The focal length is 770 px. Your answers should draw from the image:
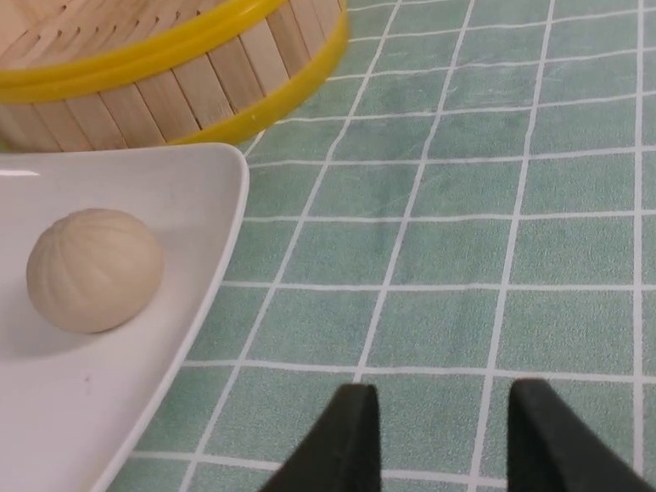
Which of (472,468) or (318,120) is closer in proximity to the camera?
(472,468)

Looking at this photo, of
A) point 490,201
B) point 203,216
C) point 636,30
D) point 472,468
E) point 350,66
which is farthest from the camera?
point 350,66

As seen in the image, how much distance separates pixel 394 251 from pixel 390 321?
3.8 centimetres

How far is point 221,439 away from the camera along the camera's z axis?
27.5 centimetres

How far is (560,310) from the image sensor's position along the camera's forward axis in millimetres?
269

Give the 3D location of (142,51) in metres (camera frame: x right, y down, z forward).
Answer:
(-0.086, -0.091, 0.371)

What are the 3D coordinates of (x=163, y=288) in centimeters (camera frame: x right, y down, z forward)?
(-6.9, 1.8, 33.3)

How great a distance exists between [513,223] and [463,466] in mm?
110

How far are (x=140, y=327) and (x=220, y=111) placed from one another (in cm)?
13.0

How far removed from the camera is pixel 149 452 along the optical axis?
0.919 feet

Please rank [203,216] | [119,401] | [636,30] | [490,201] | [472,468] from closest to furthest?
[472,468] < [119,401] < [490,201] < [203,216] < [636,30]

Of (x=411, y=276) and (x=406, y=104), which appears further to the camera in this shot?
(x=406, y=104)

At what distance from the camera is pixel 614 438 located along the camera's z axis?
22.9 cm

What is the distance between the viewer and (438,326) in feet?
0.924

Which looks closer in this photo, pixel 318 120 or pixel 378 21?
pixel 318 120

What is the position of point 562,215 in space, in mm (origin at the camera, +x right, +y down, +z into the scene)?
(94, -12, 303)

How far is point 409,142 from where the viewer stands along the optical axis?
369 millimetres

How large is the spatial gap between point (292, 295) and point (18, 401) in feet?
0.365

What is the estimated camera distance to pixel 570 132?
339 mm

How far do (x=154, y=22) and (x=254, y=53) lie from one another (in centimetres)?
12.7

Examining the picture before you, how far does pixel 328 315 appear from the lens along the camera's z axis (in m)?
0.303

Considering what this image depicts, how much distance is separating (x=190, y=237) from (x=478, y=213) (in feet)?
0.421

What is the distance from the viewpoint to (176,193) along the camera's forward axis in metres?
0.371
